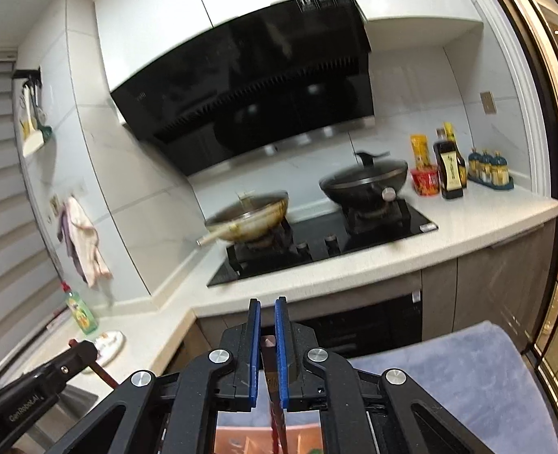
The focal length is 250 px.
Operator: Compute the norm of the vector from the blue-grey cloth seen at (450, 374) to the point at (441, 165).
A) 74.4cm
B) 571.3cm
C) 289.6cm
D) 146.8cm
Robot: A
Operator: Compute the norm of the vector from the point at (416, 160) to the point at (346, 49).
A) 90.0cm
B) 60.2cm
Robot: B
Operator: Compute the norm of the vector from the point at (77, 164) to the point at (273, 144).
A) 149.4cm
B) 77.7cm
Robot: B
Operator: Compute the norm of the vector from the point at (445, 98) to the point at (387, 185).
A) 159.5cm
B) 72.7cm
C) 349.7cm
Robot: B
